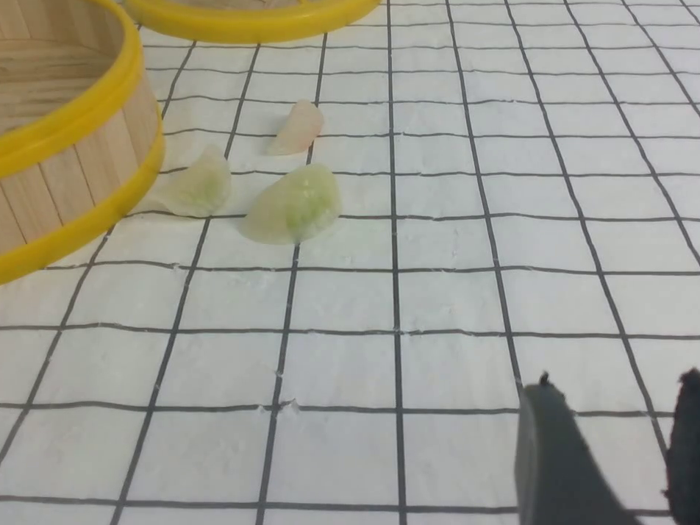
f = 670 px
Less than 0.39 m from the camera: is that where the spot at pixel (215, 321) is? (Y/N)
Answer: Y.
From the camera, how far is the checked cloth at (448, 306) (m)?
Answer: 0.297
From the camera, how far is the spot at pixel (167, 488) (m)?
Answer: 0.234
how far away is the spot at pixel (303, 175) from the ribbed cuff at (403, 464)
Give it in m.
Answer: No ribbed cuff visible.
What depth would a depth sensor at the camera report for the steamer basket at (21, 188) (m)?
Answer: 0.297
